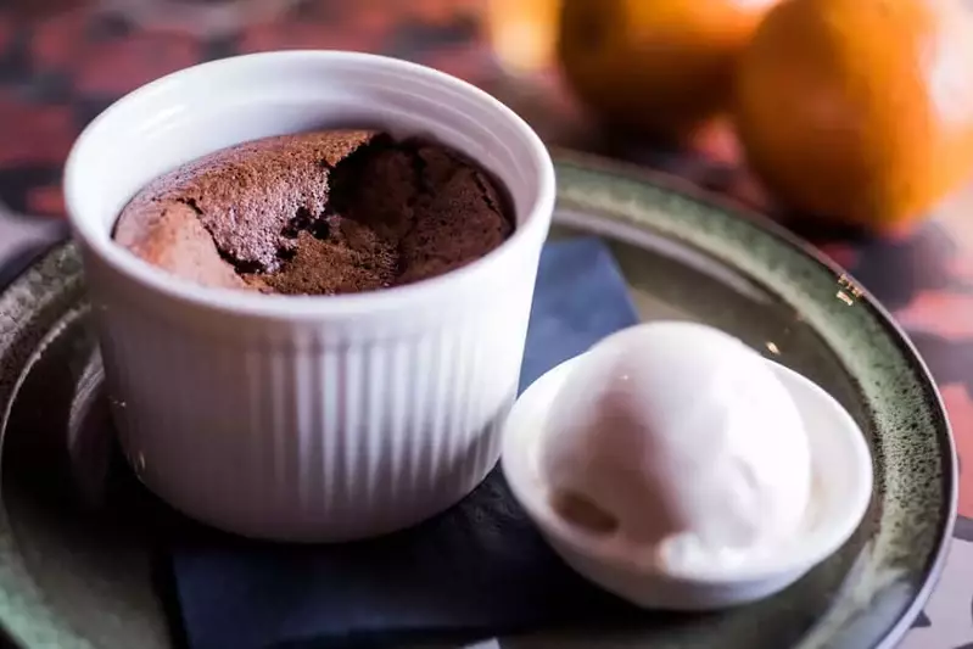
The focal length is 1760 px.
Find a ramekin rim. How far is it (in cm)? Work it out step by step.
Position in the image: (305, 302)
Opposite edges: (71, 214), (553, 203)
Span in the image = √((553 - 71)² + (214 - 203)²) = 482 px
Real span ≈ 8.5 cm
Depth = focal length · real span / span in the image = 1760 · 8.5 / 482 = 31.0 cm
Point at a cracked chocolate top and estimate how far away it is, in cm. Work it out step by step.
Position in the image: (319, 214)
Opposite edges: (118, 222), (505, 207)
Span in the image = √((505 - 118)² + (222 - 207)²) = 387 px
Real span ≈ 7.8 cm
Depth = focal length · real span / span in the image = 1760 · 7.8 / 387 = 35.5 cm
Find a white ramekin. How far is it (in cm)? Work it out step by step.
Position in the image: (306, 358)
Opposite edges: (251, 55), (357, 537)
Span in the image = √((357 - 251)² + (537 - 55)²) = 494 px
Real span ≈ 9.2 cm
Depth = focal length · real span / span in the image = 1760 · 9.2 / 494 = 32.8 cm
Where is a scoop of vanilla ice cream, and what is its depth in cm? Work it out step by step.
Position in the image: (676, 446)
Opposite edges: (552, 407), (810, 485)
Span in the image = √((810 - 552)² + (485 - 407)²) = 270 px
Real span ≈ 4.9 cm
Depth = focal length · real span / span in the image = 1760 · 4.9 / 270 = 31.9 cm
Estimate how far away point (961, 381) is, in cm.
40.3
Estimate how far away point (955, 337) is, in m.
0.42
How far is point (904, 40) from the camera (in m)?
0.42
